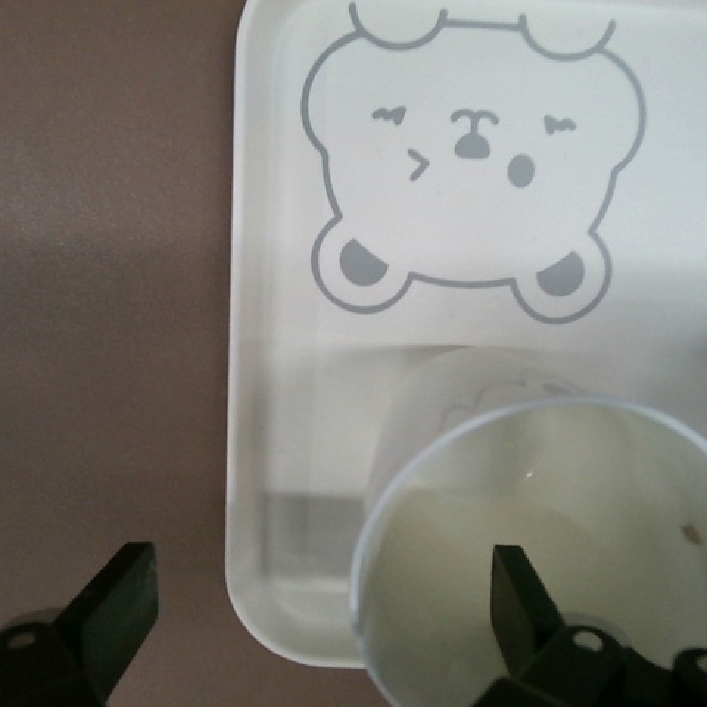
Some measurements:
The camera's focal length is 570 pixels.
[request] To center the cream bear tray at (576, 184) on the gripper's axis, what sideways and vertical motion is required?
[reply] Right 7.7 centimetres / up 11.5 centimetres
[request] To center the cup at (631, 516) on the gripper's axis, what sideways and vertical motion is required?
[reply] Right 8.7 centimetres / up 1.8 centimetres
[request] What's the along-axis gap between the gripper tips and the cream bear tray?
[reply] About 2.0 centimetres
